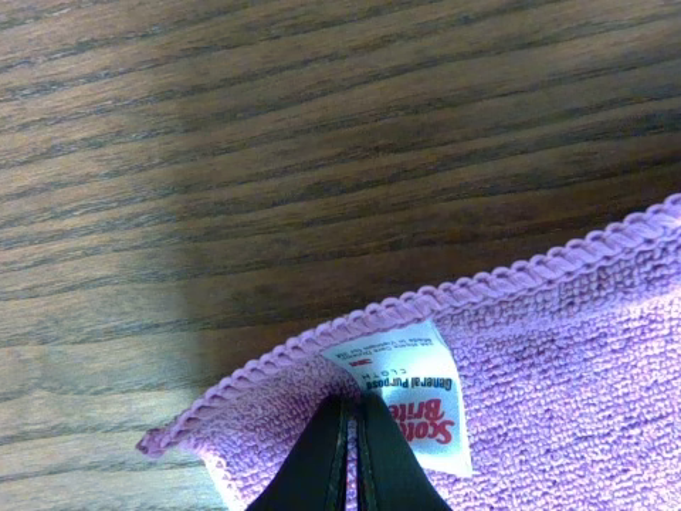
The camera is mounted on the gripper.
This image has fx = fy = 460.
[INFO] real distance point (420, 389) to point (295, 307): 30 millimeters
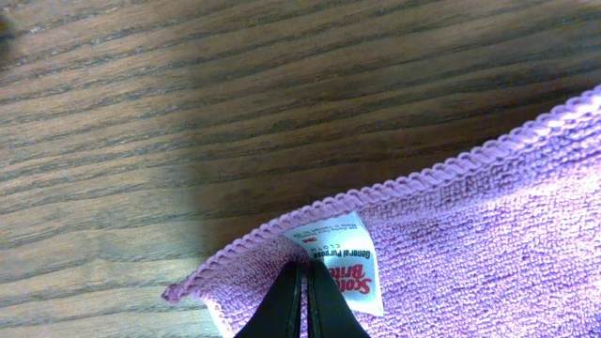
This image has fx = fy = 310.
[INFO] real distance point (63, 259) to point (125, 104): 59 millimeters
